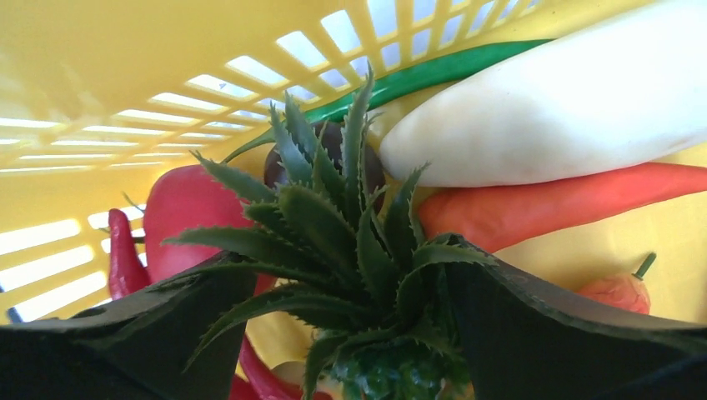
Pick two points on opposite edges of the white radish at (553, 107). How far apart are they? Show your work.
Real size ~ 6.2 cm
Opposite edges: (533, 49), (576, 175)
Size in pixels = sqrt((576 - 533)**2 + (175 - 49)**2) = 133 px
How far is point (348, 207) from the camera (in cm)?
12.3
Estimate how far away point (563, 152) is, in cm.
15.9
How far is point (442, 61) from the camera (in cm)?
20.3
